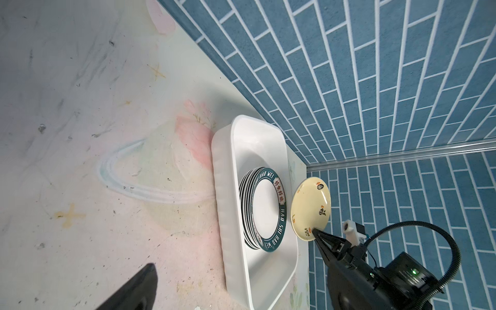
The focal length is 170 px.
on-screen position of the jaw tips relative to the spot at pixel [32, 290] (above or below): above
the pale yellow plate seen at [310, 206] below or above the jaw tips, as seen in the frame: above
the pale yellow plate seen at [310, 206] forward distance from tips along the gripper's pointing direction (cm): 31.1
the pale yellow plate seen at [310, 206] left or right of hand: right
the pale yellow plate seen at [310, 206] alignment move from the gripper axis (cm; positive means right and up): 19.1, -20.3
